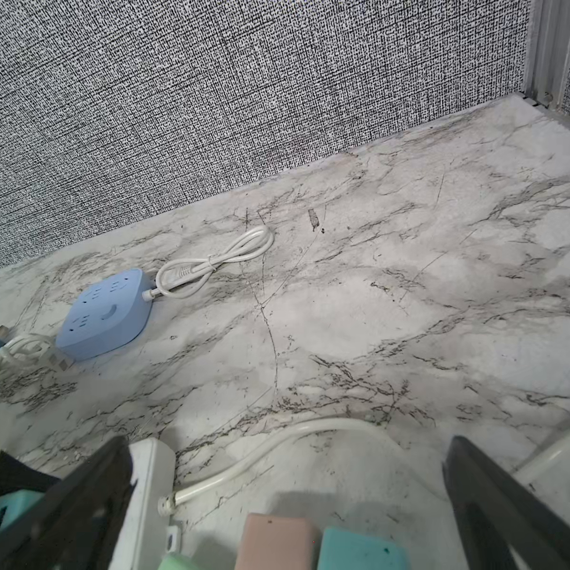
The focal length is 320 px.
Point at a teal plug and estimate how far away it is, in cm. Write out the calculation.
Location: (361, 549)
Edges: (320, 548), (403, 548)
Span in the image = 403 - 320 = 83 px
Physical span ≈ 4.1 cm
Distance from the camera = focal length · physical span / span in the image = 320 · 4.1 / 83 = 15.8 cm
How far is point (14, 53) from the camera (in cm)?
43.7
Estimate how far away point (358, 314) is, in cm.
28.1
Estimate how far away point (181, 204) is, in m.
0.569
